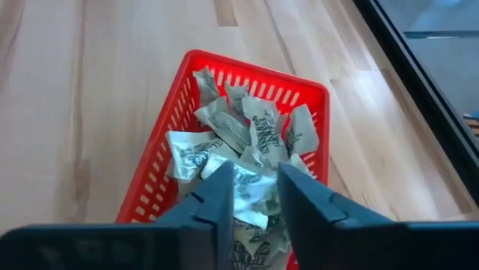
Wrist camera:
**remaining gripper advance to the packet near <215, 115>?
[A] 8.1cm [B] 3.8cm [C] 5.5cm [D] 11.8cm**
[A] 8.1cm

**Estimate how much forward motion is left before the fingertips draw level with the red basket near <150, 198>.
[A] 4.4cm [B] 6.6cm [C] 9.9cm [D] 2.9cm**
[D] 2.9cm

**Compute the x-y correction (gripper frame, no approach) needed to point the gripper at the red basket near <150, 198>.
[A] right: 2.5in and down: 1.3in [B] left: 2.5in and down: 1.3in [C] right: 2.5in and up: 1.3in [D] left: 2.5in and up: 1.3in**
[B] left: 2.5in and down: 1.3in

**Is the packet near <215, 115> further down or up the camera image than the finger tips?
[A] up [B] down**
[A] up

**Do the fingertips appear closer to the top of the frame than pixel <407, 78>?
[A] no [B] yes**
[A] no

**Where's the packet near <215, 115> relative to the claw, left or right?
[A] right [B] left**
[B] left

